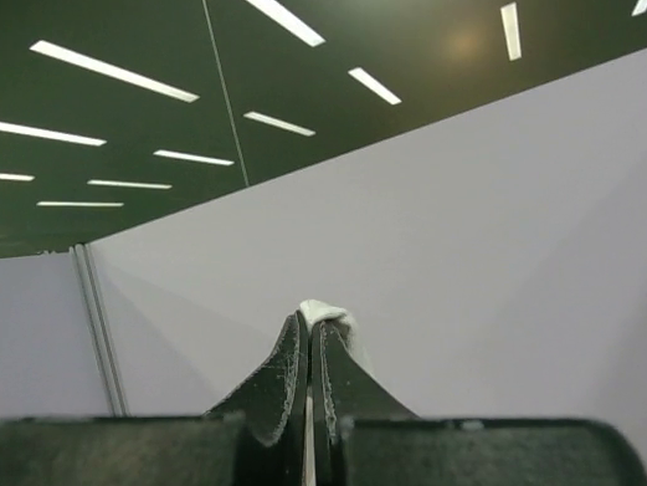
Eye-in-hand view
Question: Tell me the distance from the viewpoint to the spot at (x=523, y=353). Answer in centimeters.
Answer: Depth: 69.9 centimeters.

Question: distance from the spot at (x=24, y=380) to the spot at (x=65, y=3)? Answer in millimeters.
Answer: Approximately 1384 millimeters.

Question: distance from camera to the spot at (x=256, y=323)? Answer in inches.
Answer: Maybe 35.0 inches.

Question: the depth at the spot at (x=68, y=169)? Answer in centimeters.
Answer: That's 234.2 centimeters.

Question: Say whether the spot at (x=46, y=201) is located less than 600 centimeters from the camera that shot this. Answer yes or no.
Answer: yes

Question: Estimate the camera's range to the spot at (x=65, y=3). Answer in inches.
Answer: Estimated at 66.3 inches.

